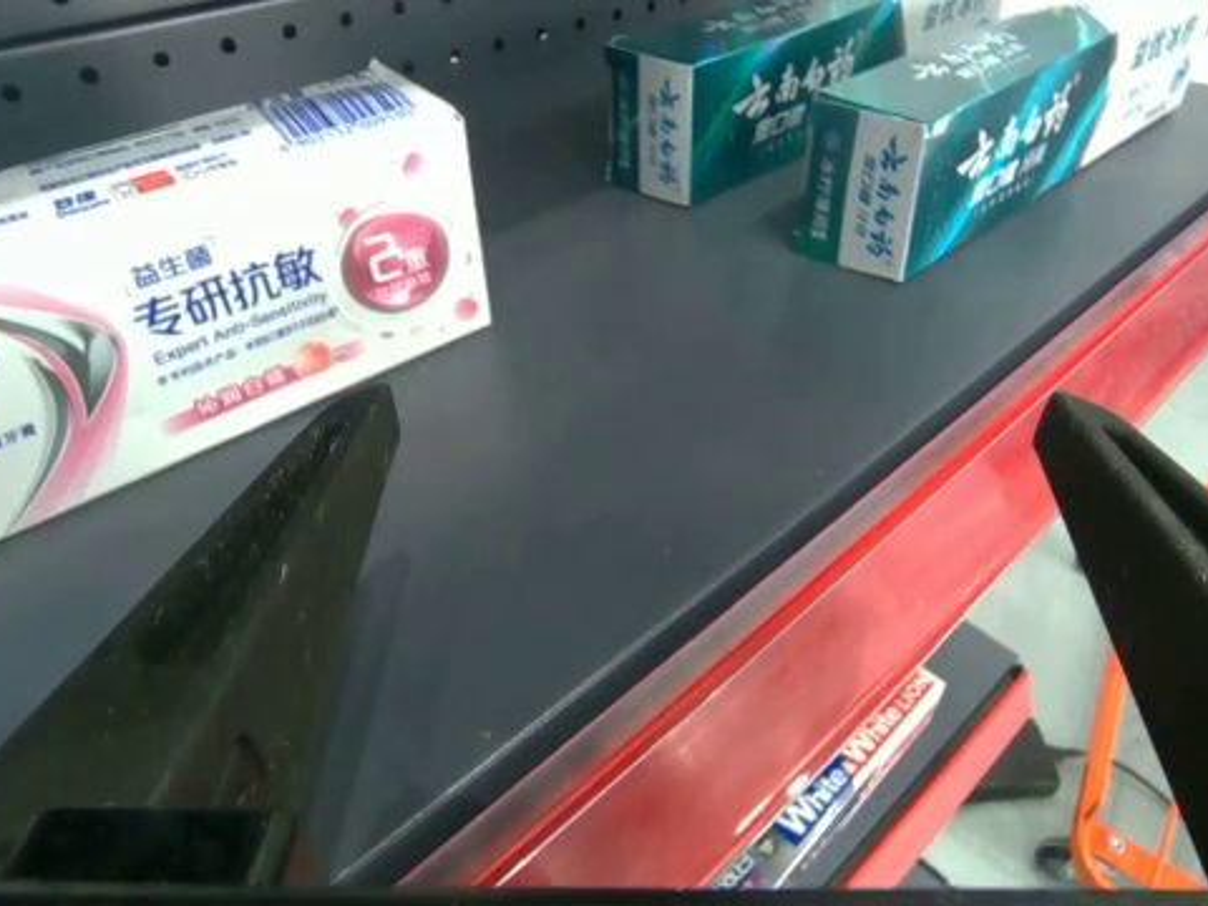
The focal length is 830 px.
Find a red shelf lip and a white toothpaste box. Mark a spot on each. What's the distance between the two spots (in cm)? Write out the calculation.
Red shelf lip: pixel (643, 806), depth ≈ 17.9 cm
White toothpaste box: pixel (134, 293), depth ≈ 19.2 cm
Gap across the image ≈ 16.6 cm
Depth gap = 19.2 - 17.9 = 1.3 cm
Straight-line distance = sqrt(gap across the image^2 + depth gap^2) = sqrt(16.6^2 + 1.3^2) = 16.7 cm
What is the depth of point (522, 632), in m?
0.186
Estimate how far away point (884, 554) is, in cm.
21.9
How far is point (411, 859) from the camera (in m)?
0.153
